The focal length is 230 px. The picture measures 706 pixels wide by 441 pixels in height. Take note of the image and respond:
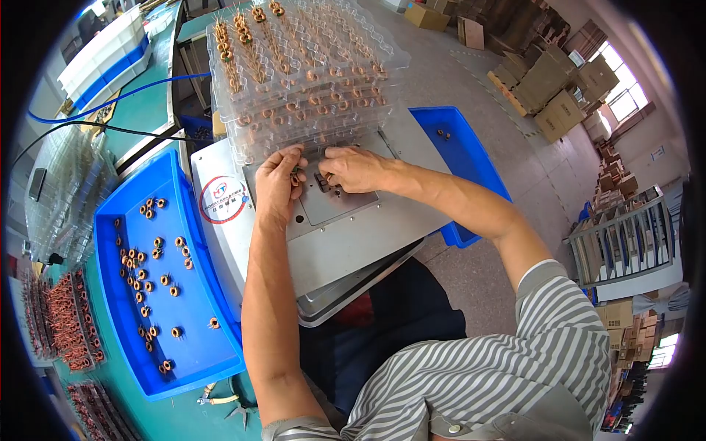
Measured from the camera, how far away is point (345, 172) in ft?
1.139

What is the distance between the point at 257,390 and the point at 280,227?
0.239m

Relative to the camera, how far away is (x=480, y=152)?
61.2 centimetres

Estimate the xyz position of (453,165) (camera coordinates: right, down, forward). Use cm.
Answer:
(33.6, -21.8, 66.9)

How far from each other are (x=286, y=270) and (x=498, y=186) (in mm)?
659

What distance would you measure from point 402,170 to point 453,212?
104 millimetres

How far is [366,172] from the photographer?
0.345 m

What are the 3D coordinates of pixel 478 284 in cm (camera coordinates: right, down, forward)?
(75.6, 32.0, 117.7)

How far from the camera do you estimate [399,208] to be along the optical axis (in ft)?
1.384

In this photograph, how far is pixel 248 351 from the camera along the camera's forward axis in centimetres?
25.0

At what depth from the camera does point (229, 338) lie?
26.8cm

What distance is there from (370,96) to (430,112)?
41.0cm

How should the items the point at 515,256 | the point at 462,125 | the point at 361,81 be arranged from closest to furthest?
the point at 515,256 → the point at 361,81 → the point at 462,125

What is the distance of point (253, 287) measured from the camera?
0.282 metres

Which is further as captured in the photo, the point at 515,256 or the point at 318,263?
the point at 318,263

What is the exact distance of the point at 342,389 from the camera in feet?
1.275

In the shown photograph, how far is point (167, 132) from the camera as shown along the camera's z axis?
422 mm

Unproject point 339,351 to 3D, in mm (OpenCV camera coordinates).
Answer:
(-28, 268, 452)

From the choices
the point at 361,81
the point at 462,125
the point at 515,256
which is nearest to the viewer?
the point at 515,256

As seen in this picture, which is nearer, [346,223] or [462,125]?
[346,223]

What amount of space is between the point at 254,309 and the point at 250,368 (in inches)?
3.45

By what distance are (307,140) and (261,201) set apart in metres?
0.147
